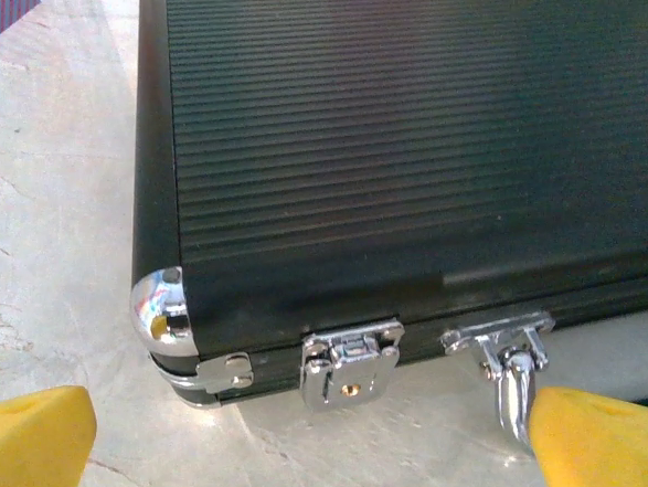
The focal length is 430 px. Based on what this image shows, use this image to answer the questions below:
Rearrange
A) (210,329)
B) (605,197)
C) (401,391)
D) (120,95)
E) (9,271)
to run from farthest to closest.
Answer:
(120,95) > (9,271) > (401,391) > (605,197) > (210,329)

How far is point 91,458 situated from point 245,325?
3.16 inches

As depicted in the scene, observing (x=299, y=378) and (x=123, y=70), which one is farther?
(x=123, y=70)

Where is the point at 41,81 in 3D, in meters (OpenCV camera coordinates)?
(-0.173, -0.099, 0.257)

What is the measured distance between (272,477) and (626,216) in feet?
0.413

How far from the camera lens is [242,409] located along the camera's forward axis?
0.470ft

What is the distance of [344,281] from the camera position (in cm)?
10.4

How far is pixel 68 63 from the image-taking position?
271 millimetres

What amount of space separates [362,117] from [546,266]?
68 mm

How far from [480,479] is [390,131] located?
0.111 m

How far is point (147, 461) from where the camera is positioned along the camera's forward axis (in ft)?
0.431

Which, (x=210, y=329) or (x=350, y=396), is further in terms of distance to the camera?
(x=350, y=396)

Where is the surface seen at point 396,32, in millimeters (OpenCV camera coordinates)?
(29, -83, 171)

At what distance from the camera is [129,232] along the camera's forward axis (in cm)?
18.7

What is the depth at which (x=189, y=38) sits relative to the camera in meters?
0.162

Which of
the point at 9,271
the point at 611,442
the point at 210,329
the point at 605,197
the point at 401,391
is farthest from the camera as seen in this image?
the point at 9,271

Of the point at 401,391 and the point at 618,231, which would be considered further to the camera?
the point at 401,391

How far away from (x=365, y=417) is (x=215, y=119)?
0.354 ft

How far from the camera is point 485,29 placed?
0.579 ft

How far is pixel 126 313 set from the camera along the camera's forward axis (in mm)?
162

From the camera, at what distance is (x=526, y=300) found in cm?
12.3

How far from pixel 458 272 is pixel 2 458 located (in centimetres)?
9.9

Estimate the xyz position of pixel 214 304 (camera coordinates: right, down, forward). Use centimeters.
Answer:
(-2.4, 1.4, 9.6)
